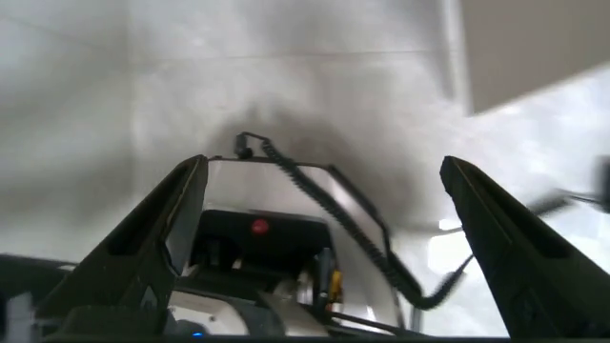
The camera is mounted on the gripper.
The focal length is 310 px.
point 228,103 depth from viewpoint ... 85 cm.
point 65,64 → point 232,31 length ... 41 cm.
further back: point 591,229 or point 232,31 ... Point 232,31.
